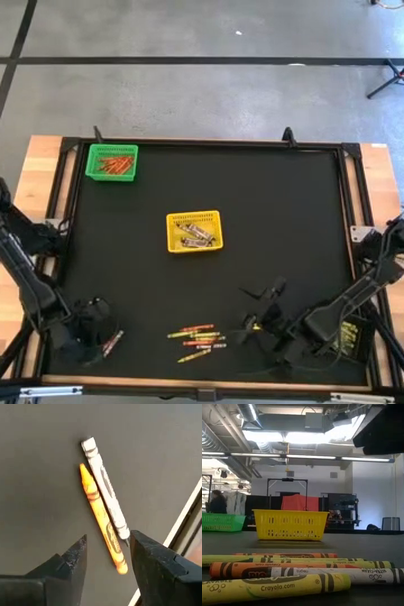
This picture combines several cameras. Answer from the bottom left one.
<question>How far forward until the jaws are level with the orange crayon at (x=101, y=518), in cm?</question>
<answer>Close to 2.2 cm.</answer>
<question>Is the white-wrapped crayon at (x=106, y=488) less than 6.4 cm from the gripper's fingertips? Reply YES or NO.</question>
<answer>YES</answer>
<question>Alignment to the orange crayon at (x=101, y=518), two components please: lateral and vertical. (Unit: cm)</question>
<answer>Roughly 0.0 cm left and 0.3 cm up.</answer>
